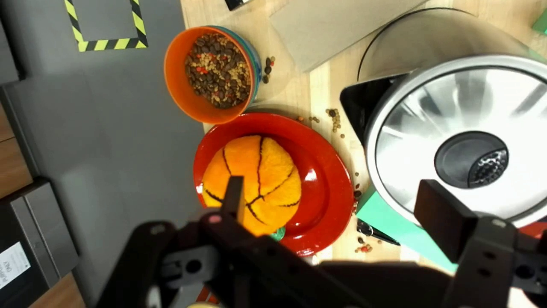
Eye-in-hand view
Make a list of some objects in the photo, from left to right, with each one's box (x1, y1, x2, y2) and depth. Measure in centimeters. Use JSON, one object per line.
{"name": "orange bowl", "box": [164, 27, 256, 124], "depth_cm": 42.6}
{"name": "red plate", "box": [194, 113, 353, 256], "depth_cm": 48.0}
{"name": "orange plush pumpkin", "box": [203, 136, 301, 236], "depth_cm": 40.1}
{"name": "silver pot with lid", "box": [341, 9, 547, 227], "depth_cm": 17.4}
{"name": "black pen", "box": [357, 219, 400, 246], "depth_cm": 47.9}

